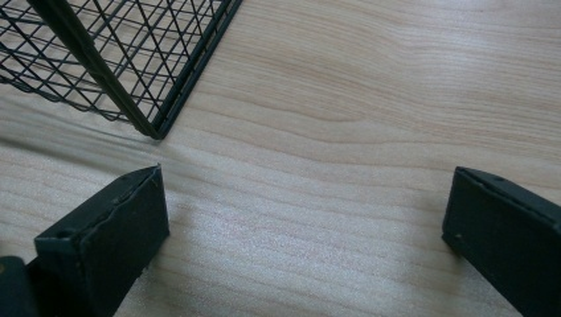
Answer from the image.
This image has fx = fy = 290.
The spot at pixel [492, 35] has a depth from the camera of 13.6 cm.
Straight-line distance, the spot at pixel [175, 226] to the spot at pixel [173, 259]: 1.1 cm.
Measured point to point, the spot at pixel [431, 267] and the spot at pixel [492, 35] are 11.7 cm apart.
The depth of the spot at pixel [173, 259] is 9.2 cm.
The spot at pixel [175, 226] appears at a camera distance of 9.7 cm.
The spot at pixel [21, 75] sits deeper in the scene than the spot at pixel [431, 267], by 3.5 cm.
